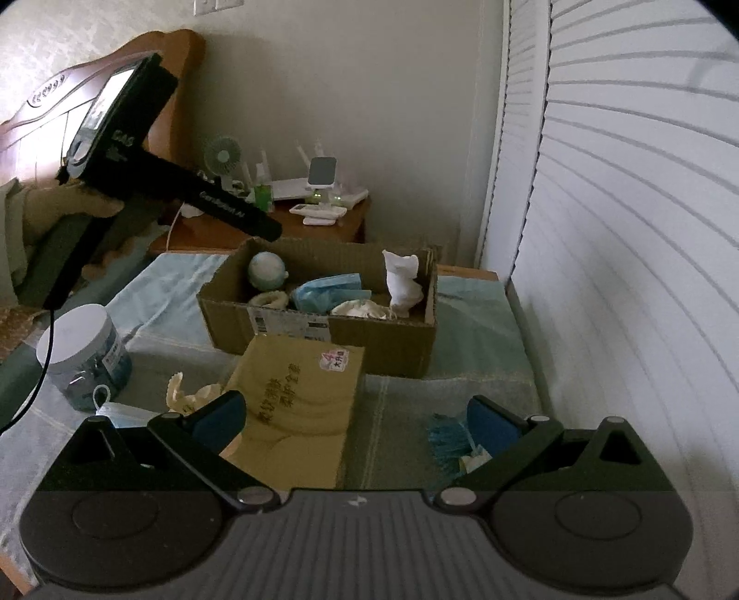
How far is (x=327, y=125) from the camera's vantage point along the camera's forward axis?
862mm

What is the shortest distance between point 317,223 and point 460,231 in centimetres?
46.0

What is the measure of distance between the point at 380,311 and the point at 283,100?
819 mm

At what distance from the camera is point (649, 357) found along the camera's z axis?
6.16 inches

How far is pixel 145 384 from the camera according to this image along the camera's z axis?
0.994 ft

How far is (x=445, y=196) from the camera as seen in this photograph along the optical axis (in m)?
0.932

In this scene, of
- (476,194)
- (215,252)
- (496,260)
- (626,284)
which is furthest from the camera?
(476,194)

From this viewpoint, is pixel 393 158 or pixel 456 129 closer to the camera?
pixel 456 129

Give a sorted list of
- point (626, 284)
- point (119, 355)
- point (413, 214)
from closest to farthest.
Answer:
point (626, 284), point (119, 355), point (413, 214)

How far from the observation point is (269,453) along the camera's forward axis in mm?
188

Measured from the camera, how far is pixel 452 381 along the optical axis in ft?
1.015

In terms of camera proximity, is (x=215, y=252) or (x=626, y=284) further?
(x=215, y=252)

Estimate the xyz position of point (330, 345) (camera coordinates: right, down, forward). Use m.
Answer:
(-0.022, 0.022, 0.267)

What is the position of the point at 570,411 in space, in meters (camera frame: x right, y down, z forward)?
(0.188, 0.084, 0.255)

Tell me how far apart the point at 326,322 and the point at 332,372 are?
0.060 metres

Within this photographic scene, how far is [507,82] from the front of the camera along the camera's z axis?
2.081ft

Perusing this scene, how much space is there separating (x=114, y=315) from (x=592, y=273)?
0.566m

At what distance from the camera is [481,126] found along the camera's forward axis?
77.4cm

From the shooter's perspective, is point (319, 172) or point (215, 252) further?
point (319, 172)

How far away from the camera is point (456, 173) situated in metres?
0.883

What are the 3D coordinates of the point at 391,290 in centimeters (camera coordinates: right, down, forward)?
(3.6, -2.9, 37.1)

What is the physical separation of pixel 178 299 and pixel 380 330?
0.982ft

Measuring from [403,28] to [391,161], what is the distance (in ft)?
1.314
